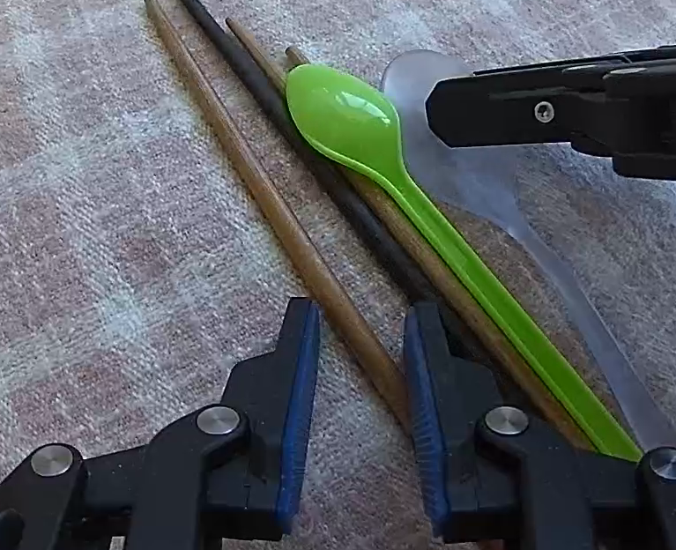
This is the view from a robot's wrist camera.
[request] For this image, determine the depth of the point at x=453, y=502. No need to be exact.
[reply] 7 centimetres.
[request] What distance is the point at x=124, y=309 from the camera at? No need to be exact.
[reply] 12 centimetres.
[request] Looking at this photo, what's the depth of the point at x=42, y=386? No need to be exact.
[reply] 11 centimetres.
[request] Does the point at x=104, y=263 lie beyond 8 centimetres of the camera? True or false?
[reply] True.
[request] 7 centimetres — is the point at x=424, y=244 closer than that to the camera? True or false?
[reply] False.
